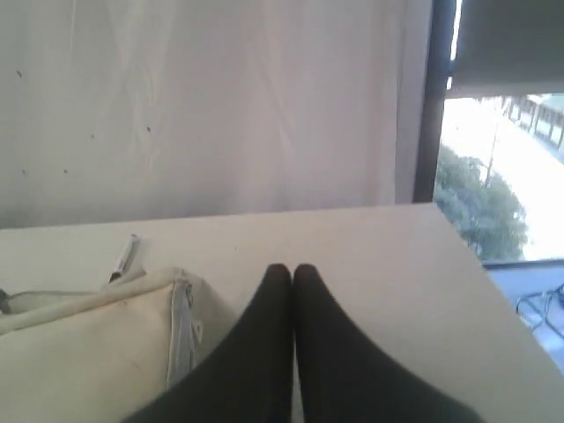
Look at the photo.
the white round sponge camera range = not in view
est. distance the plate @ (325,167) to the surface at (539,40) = not found
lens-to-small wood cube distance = no small wood cube in this image
